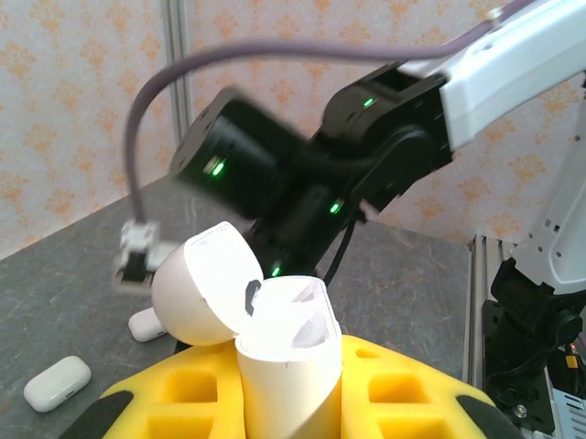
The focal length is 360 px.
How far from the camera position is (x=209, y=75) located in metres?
0.838

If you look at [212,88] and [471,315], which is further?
[212,88]

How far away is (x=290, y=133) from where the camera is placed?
21.6cm

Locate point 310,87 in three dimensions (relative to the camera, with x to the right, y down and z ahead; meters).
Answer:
(0.047, -0.278, 0.752)

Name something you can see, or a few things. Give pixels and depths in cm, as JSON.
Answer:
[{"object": "closed white case", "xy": [57, 382], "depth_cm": 38.5}, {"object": "open charging case", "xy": [288, 366], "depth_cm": 6.2}]

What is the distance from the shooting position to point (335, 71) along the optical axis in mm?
717

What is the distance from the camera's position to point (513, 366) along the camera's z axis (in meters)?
0.442

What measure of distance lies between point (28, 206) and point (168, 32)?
47.0cm

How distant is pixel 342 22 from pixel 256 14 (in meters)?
0.183

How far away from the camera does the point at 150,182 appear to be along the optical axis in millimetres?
885

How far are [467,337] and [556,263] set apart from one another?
0.612 feet

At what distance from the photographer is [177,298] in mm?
63

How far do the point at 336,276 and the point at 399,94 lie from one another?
418 millimetres

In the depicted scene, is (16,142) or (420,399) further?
(16,142)

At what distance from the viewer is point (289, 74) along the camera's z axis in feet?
2.485

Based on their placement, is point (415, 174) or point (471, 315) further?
point (471, 315)

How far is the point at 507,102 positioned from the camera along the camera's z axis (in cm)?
23.4

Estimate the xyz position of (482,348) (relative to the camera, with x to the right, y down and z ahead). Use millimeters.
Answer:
(265, 175, 486)
